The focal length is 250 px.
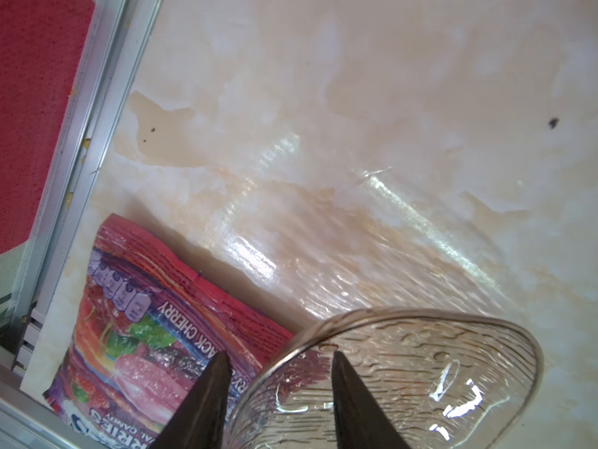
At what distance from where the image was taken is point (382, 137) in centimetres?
10.7

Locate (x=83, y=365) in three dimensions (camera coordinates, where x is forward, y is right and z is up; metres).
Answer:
(0.124, -0.114, -0.069)

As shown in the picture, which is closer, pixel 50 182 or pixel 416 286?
pixel 416 286

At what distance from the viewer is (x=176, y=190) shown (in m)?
0.120

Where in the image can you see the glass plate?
(431, 369)

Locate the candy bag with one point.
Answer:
(143,311)

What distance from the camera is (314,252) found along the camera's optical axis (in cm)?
12.6

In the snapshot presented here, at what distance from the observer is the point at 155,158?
4.55 inches

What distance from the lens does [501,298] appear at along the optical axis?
0.418 ft

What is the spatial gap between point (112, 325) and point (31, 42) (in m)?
0.142

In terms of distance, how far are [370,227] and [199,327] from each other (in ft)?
0.298

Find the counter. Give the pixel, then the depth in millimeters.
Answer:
[353,116], 105 millimeters

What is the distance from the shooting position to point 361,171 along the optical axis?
112 mm

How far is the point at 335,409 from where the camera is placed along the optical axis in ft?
0.293

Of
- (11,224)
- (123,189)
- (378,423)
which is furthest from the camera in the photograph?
(11,224)

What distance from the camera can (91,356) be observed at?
0.395 feet

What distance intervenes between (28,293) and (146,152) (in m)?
0.227

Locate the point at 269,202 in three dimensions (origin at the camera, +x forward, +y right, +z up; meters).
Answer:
(0.119, -0.015, 0.010)

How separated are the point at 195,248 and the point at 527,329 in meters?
0.170

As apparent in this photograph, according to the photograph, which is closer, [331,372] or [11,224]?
[331,372]
